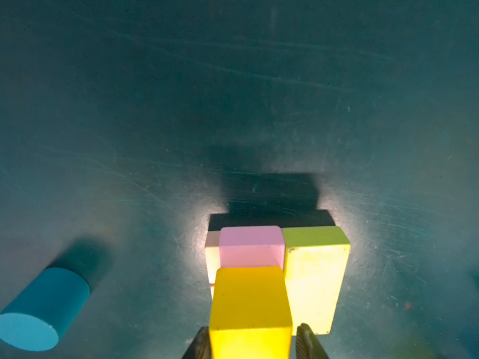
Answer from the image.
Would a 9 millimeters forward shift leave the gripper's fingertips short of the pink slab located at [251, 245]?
Yes
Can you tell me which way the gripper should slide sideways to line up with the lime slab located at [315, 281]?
Right
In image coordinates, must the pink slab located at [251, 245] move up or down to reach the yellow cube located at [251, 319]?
Down
